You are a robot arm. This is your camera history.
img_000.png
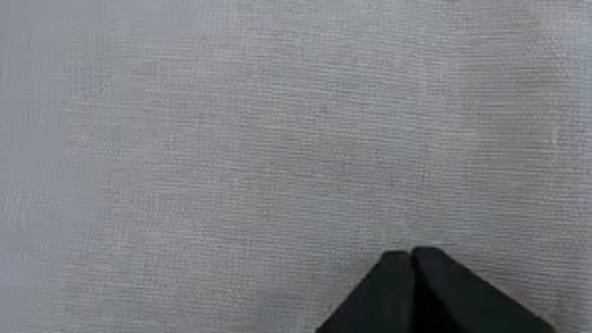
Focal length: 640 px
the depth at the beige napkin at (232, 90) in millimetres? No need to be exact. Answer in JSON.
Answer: {"answer_mm": 106}
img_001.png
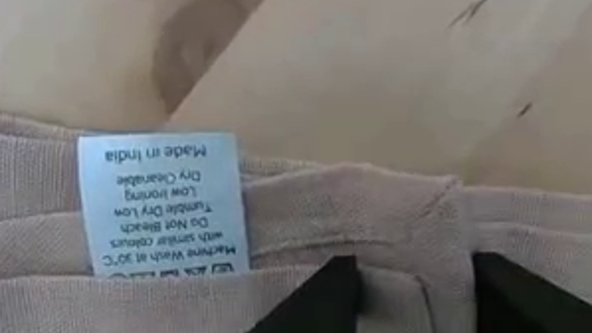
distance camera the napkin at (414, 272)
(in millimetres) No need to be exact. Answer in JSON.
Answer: {"answer_mm": 108}
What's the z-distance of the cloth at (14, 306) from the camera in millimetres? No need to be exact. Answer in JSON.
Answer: {"answer_mm": 115}
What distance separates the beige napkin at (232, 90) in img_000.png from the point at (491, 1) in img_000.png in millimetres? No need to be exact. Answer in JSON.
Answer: {"answer_mm": 44}
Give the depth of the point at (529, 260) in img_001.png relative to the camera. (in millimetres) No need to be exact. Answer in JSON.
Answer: {"answer_mm": 107}
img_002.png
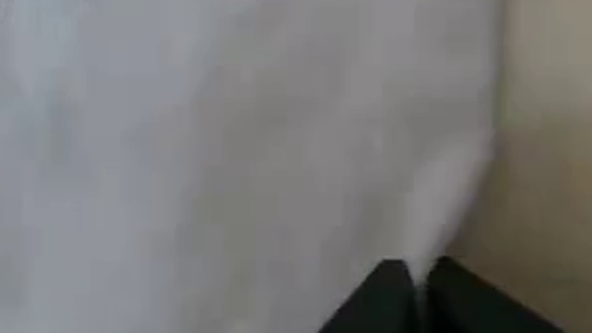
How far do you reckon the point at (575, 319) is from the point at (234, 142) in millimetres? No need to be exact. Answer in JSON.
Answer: {"answer_mm": 65}
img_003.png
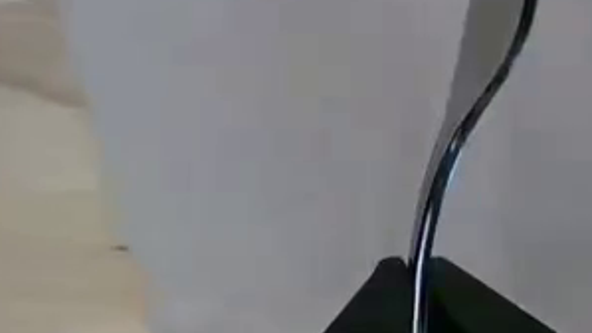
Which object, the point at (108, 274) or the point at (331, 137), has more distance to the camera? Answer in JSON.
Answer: {"answer": "point at (108, 274)"}
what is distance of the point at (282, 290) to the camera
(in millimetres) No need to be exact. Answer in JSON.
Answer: {"answer_mm": 154}
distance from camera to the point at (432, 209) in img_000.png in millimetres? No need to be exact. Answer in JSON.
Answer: {"answer_mm": 101}
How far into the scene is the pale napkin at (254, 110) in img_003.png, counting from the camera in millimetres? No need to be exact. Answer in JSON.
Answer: {"answer_mm": 140}
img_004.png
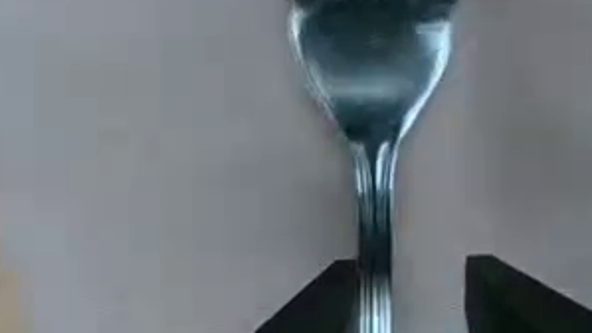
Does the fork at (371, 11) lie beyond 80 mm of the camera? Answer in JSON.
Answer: {"answer": true}
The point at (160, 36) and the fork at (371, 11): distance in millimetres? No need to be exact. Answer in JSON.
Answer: {"answer_mm": 37}
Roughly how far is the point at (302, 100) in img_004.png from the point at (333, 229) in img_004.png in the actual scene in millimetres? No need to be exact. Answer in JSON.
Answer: {"answer_mm": 26}
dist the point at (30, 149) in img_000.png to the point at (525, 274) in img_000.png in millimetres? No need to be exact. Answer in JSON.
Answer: {"answer_mm": 83}
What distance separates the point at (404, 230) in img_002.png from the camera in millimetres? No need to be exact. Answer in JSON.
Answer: {"answer_mm": 104}
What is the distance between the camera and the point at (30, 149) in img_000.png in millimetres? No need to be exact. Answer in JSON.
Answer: {"answer_mm": 109}
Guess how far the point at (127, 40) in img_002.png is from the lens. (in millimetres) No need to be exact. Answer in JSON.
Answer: {"answer_mm": 119}
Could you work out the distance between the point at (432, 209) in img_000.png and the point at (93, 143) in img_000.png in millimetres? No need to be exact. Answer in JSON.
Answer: {"answer_mm": 56}
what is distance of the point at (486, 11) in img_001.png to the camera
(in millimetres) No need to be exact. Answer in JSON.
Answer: {"answer_mm": 110}
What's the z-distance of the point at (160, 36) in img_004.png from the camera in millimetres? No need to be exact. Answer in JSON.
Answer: {"answer_mm": 115}
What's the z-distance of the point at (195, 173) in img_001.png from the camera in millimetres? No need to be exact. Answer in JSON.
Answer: {"answer_mm": 112}
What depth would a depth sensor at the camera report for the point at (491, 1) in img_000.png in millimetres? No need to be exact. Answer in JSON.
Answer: {"answer_mm": 101}
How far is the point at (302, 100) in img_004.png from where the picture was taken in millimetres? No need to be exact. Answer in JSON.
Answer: {"answer_mm": 117}
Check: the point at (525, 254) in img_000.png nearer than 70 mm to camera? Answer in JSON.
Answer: {"answer": false}
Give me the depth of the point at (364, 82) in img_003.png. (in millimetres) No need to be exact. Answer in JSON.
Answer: {"answer_mm": 134}
